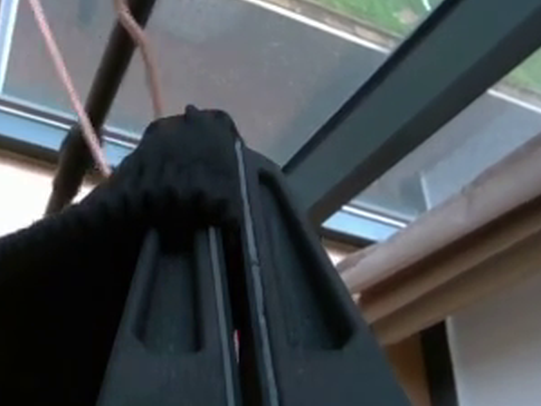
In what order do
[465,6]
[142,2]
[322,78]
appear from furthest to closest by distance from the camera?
1. [322,78]
2. [465,6]
3. [142,2]

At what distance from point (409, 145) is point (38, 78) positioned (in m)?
0.799

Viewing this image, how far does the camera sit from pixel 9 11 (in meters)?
1.072

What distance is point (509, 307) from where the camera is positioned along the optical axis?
1463 mm

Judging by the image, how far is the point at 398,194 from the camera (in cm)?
156.7

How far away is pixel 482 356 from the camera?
4.916ft

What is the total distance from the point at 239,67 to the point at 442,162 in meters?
0.536

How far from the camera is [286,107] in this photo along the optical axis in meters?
1.334

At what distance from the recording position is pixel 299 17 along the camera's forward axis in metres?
1.097

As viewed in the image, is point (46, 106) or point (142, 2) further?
point (46, 106)

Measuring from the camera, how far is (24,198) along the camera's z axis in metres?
1.259

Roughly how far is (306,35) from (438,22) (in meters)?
0.234

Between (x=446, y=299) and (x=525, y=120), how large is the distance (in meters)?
0.416

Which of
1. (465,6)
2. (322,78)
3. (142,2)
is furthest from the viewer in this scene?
(322,78)

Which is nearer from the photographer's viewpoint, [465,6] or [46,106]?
[465,6]

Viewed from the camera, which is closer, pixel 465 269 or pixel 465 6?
pixel 465 6

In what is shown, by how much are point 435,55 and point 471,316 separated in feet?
2.538

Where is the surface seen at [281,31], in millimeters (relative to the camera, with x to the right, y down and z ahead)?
(19, -331, 1129)

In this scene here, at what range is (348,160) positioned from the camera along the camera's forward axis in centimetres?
124.7

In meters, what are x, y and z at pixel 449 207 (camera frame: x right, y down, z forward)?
(0.350, 0.007, 1.223)

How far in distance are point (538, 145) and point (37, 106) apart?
103.4 centimetres

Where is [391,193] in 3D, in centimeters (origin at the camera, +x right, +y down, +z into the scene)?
(30.5, -2.9, 155.6)

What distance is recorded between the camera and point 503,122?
4.209 ft
